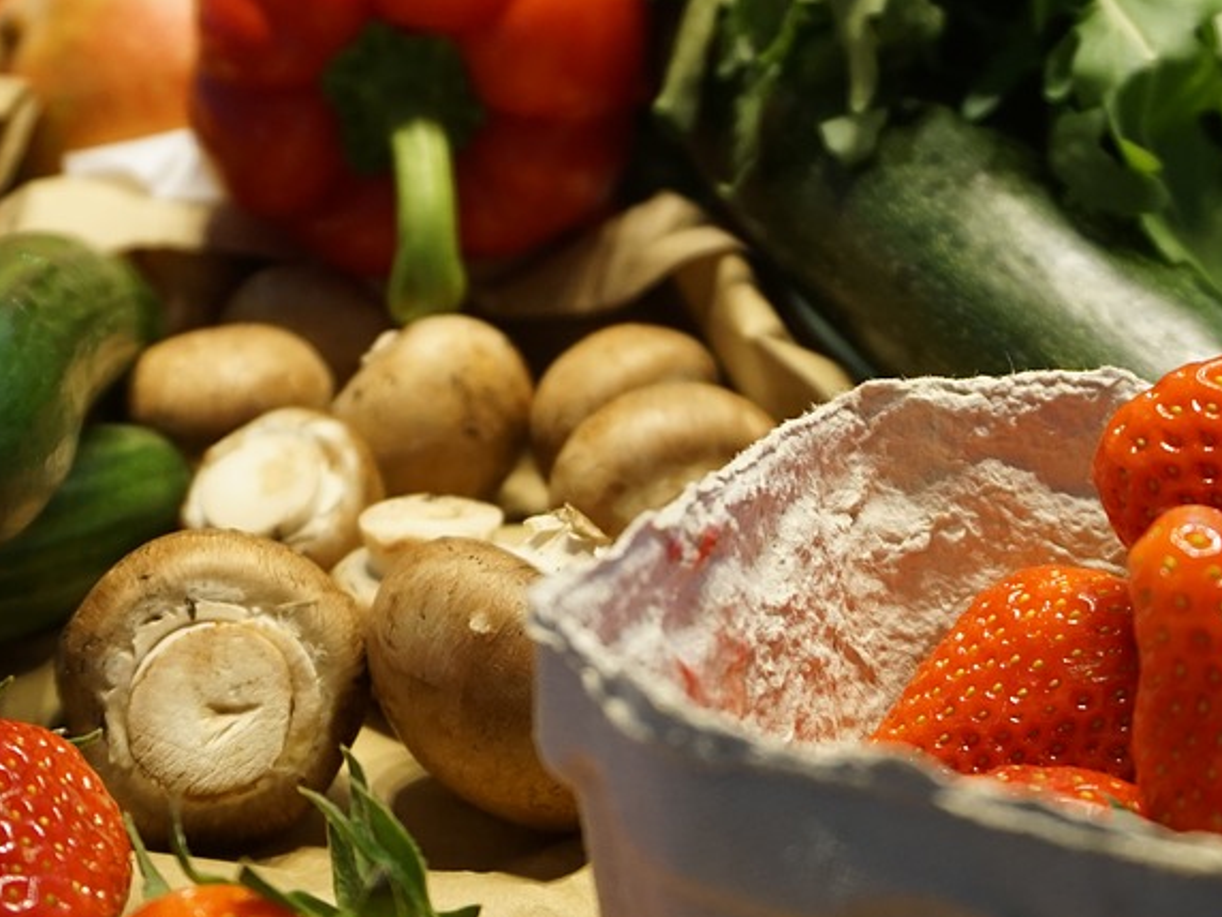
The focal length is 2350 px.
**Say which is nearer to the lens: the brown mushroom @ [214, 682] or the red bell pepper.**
The brown mushroom

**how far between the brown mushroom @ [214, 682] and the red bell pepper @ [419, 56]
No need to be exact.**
~15 centimetres

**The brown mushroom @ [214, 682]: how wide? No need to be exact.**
~4 centimetres

